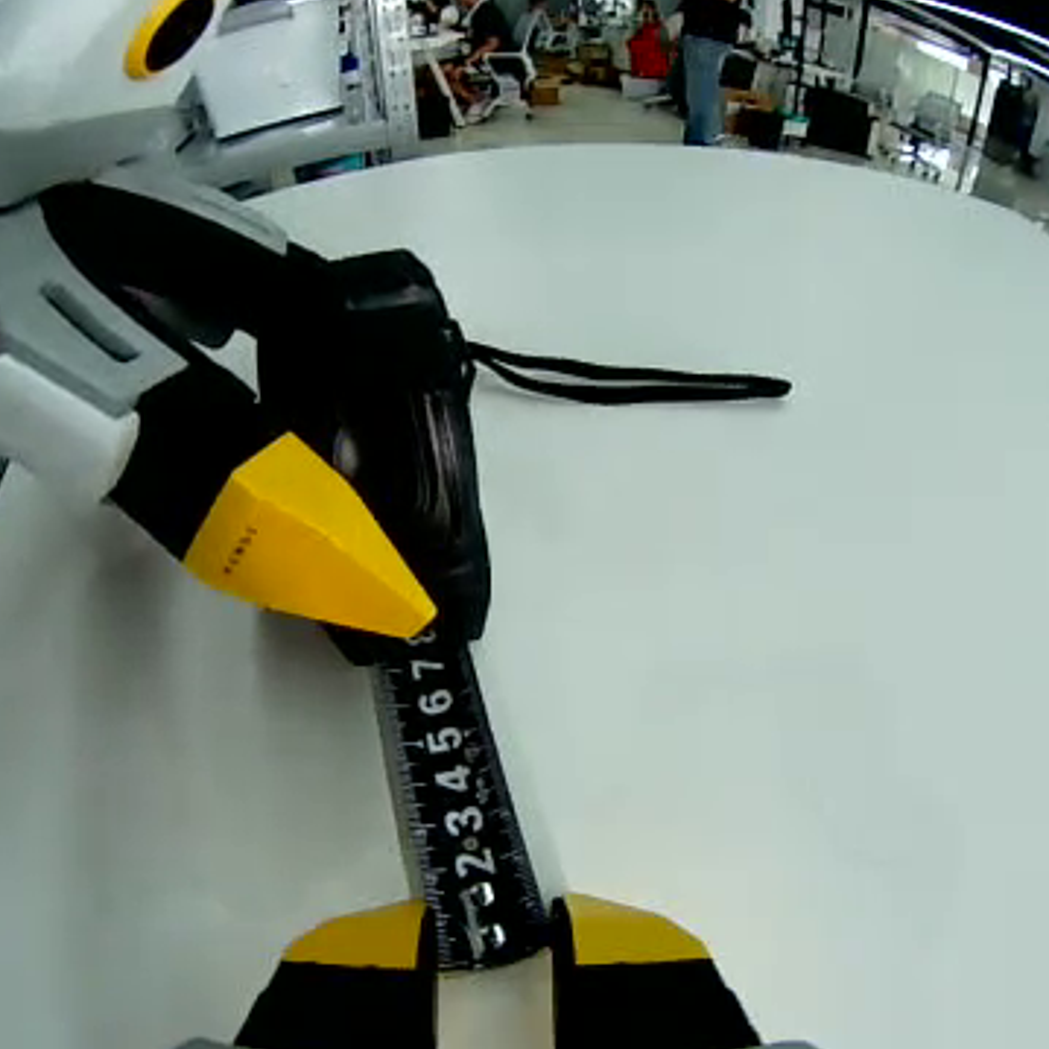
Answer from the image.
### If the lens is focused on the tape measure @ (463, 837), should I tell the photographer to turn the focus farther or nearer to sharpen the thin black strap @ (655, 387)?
farther

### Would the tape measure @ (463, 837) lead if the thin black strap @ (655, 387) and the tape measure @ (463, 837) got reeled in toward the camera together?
yes

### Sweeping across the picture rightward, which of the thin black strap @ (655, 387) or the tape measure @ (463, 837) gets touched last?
the thin black strap

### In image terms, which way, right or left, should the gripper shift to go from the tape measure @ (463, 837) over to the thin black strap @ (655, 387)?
right

